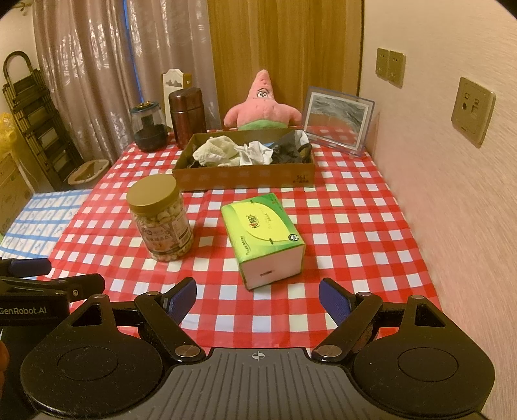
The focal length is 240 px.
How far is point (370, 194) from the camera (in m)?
0.533
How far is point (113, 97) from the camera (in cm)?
146.8
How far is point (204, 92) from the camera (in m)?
1.511
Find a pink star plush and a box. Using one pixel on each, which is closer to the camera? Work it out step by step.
Pink star plush: pixel (259, 111), depth: about 66.0 cm
Box: pixel (268, 245), depth: about 33.4 cm
Compare the depths: 33.4 < 66.0
Closer to the camera: box
